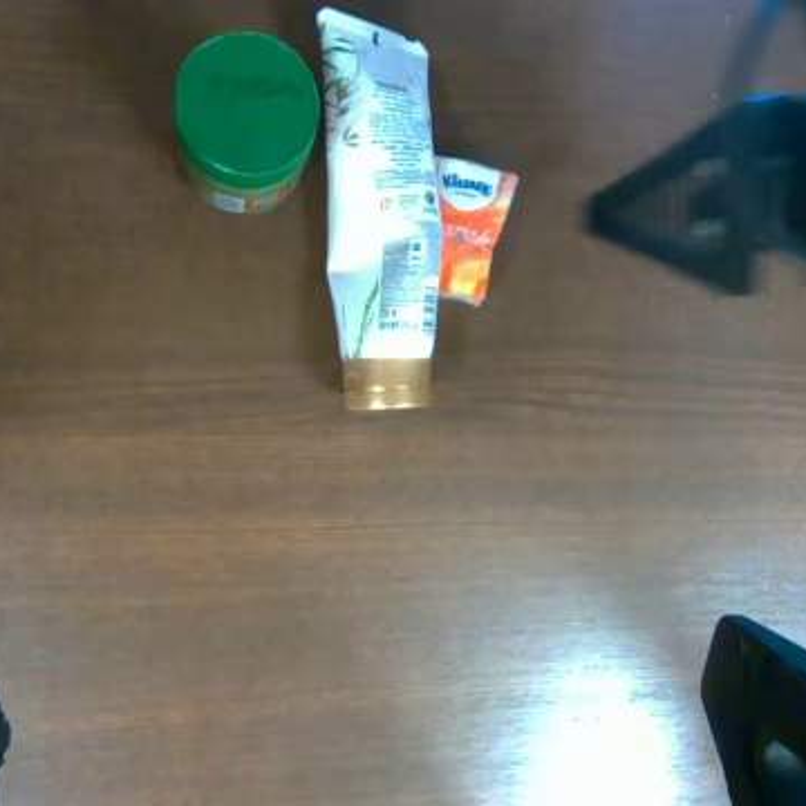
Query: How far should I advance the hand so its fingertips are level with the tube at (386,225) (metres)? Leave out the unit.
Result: 0.315
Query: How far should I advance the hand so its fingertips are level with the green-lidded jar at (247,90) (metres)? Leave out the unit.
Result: 0.287
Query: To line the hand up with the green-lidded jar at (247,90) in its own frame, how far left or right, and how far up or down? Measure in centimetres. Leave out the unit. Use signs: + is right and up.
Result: (-4.7, 5.5)
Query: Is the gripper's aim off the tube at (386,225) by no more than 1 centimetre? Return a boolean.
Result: false
